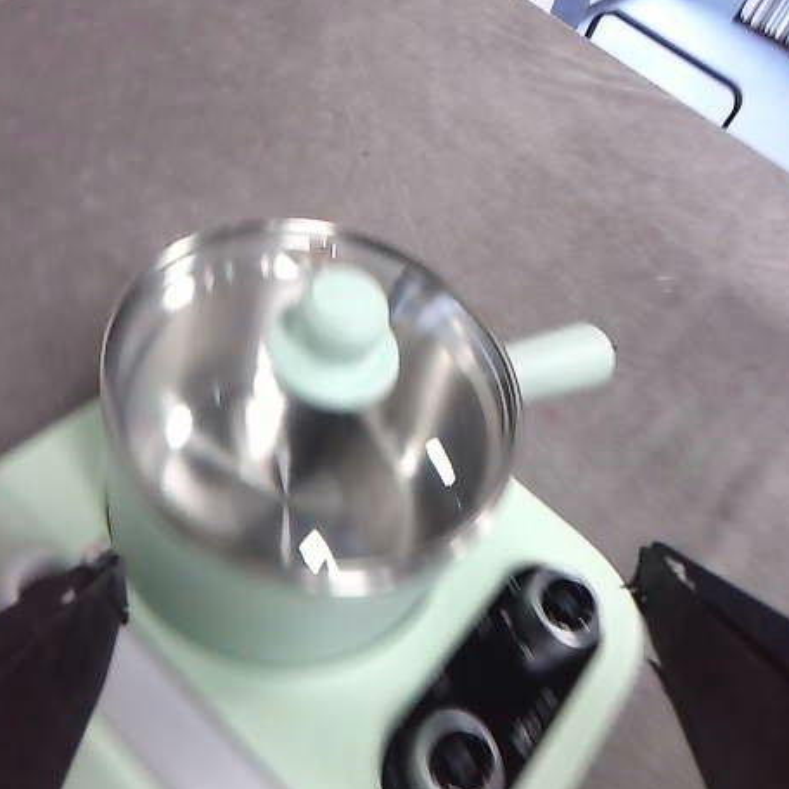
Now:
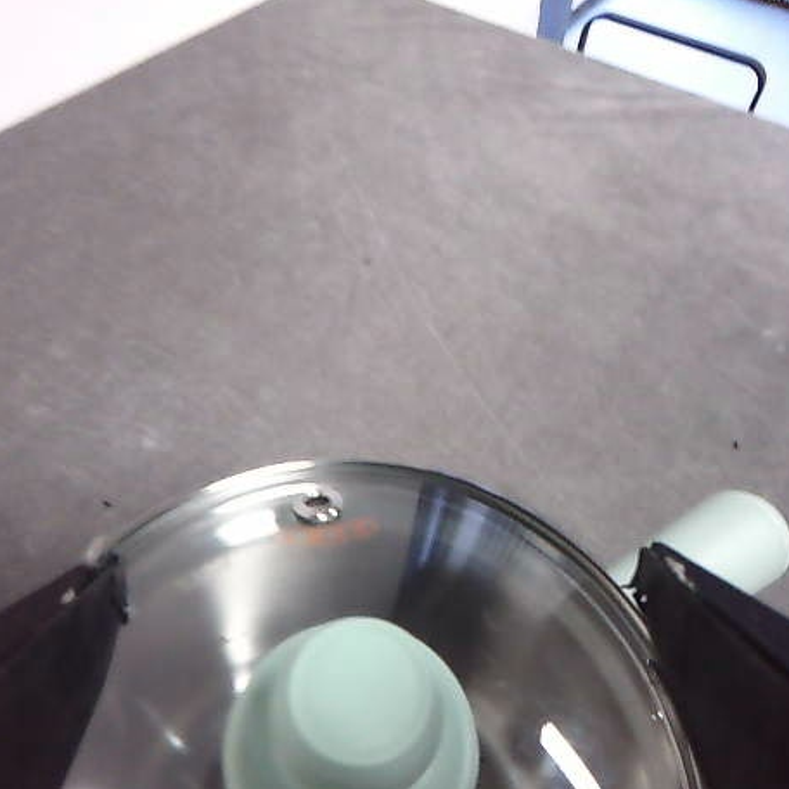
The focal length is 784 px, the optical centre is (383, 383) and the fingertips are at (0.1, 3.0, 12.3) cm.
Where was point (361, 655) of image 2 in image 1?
[353, 292]
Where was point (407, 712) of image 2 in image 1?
[371, 321]
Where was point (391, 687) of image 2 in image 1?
[366, 308]
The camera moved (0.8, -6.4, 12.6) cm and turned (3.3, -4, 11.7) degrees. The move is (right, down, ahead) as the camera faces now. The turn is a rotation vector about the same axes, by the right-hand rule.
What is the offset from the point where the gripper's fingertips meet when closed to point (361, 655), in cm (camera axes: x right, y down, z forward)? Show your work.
In image 1: (353, 292)
Lens distortion: small
With the camera's turn undone = (353, 292) rotated by (-3.3, 4, -11.7) degrees = (394, 340)
Shift in y = 340 - 655 = -315 px
Pixels from centre = 340 - 383 = -43 px
Depth = (focal length · move down - pixels from centre · move ahead) / shift = (784 · (-6.4) - (-43) · 12.6) / (-315) = (-5017.6 - (-541.8)) / (-315) = -4475.8 / (-315) = 14.2 cm
Right of the camera = (x - centre x) · depth / focal length = (361 - 383) · 14.2 / 784 = -0.4 cm
Down from the camera = (y - centre y) · depth / focal length = (655 - 383) · 14.2 / 784 = 4.9 cm
From the fingertips = (right, down, depth) - fingertips = (-0.4, 4.9, 14.2) - (0.1, 3.0, 12.3) = (-0.5, 1.9, 1.9) cm
Would the fingertips close on that exact spot? no
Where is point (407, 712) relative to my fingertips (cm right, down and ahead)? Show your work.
In image 1: (371, 321)
Lens distortion: small
With the camera's turn undone = (371, 321) rotated by (-3.3, 4, -11.7) degrees = (418, 364)
Shift in y = 364 - 712 = -348 px
Pixels from centre = 364 - 383 = -19 px
Depth = (focal length · move down - pixels from centre · move ahead) / shift = (784 · (-6.4) - (-19) · 12.6) / (-348) = (-5017.6 - (-239.4)) / (-348) = -4778.2 / (-348) = 13.7 cm
Right of the camera = (x - centre x) · depth / focal length = (407 - 383) · 13.7 / 784 = 0.4 cm
Down from the camera = (y - centre y) · depth / focal length = (712 - 383) · 13.7 / 784 = 5.7 cm
From the fingertips = (right, down, depth) - fingertips = (0.4, 5.7, 13.7) - (0.1, 3.0, 12.3) = (0.3, 2.7, 1.4) cm
Would the fingertips close on that exact spot? no
